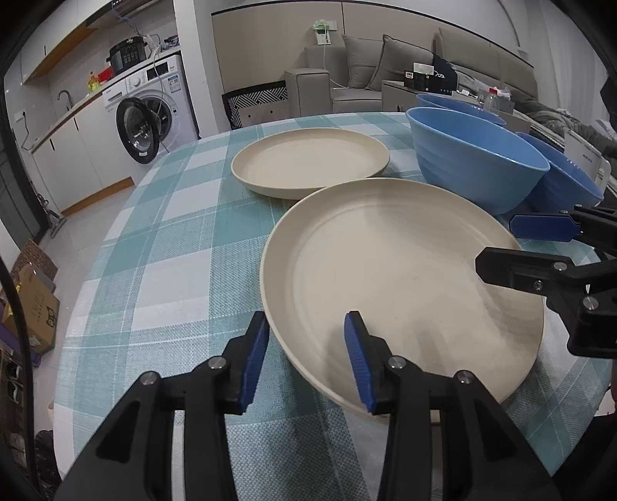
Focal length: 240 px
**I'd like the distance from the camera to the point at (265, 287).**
The camera is separated from the point at (265, 287) by 0.125 metres.

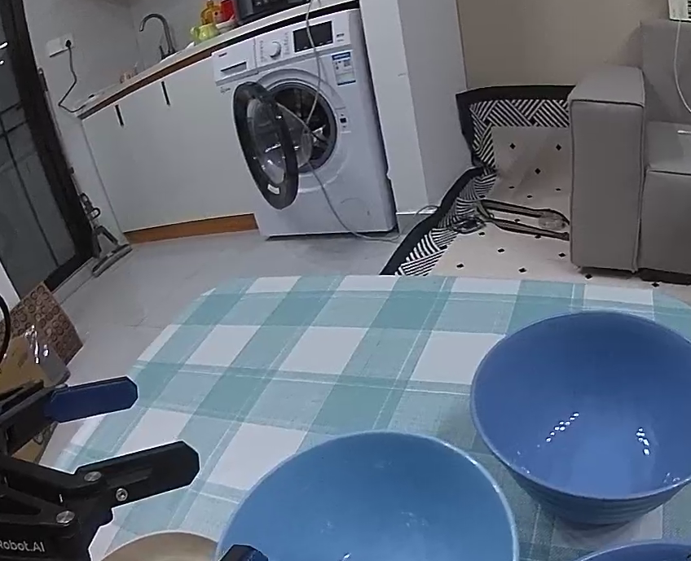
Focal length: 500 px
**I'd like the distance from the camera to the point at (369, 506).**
The camera is separated from the point at (369, 506) by 0.292 metres.

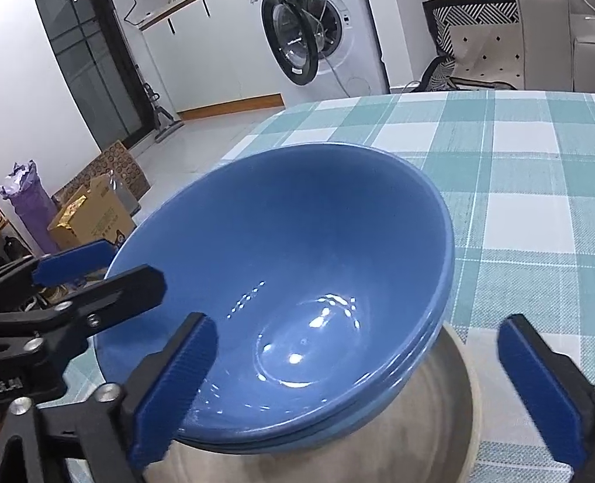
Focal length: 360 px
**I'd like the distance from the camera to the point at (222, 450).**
The camera is separated from the point at (222, 450) by 0.097 metres.

